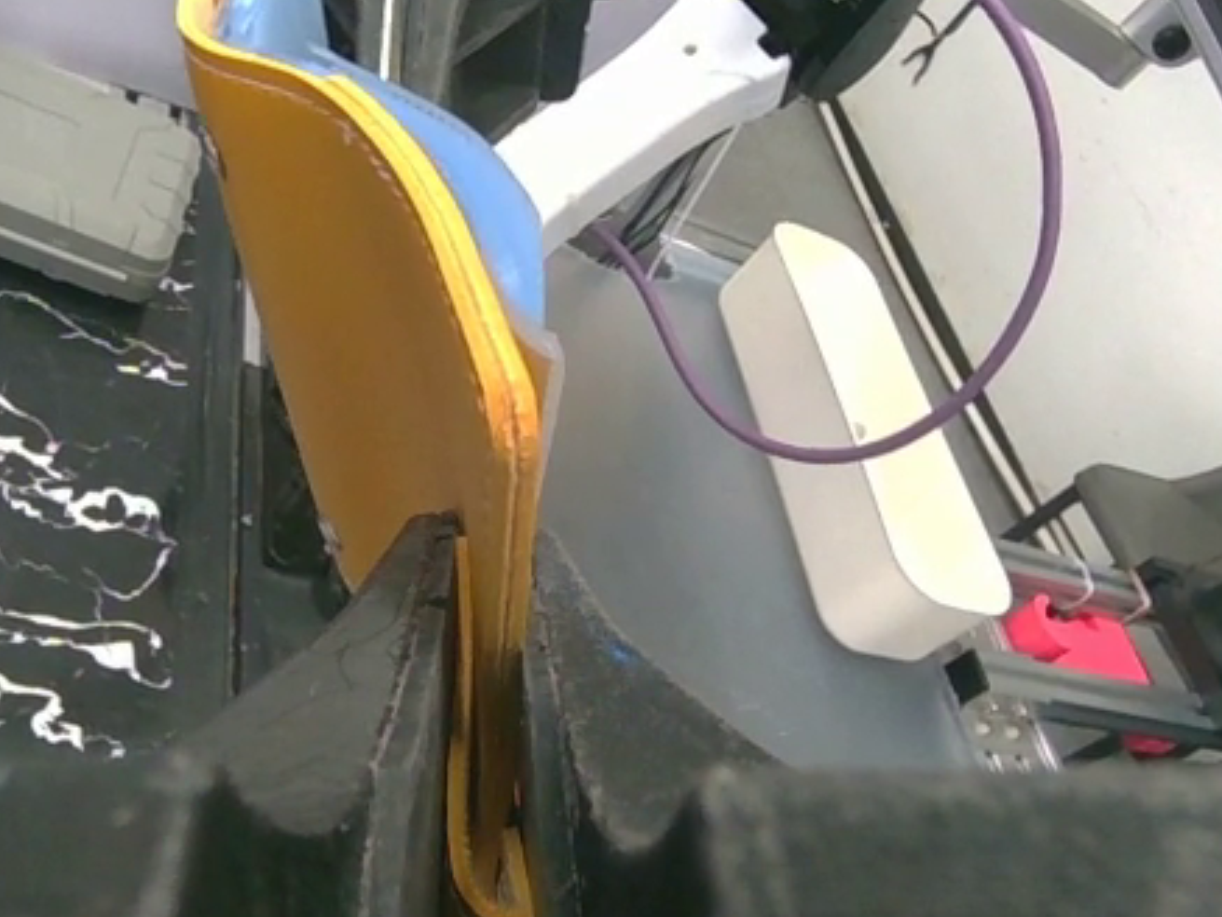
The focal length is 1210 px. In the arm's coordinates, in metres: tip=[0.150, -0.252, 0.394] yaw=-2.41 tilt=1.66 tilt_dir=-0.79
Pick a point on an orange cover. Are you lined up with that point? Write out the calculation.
Orange cover: at (384, 356)
Where the gripper would land, going straight down: below the picture
Offset right in the picture ≈ -0.023 m
Offset up in the picture ≈ -0.001 m
Picture right, in the arm's axes = (cos(yaw), sin(yaw)) = (cos(-2.41), sin(-2.41)) = (-0.744, -0.668)
Picture up, in the arm's axes = (-sin(yaw), cos(yaw)) = (0.668, -0.744)
Move = offset right × picture right + offset up × picture up = -0.023 × (-0.744, -0.668) + (-0.001) × (0.668, -0.744) = (0.016, 0.016) m
Goal = tip + move = (0.150, -0.252) + (0.016, 0.016) = (0.166, -0.236) m
Distance to move = √(0.016² + 0.016²) = 0.023 m
Lined up (within 0.02 m)? 0.023 ≥ 0.02, so no
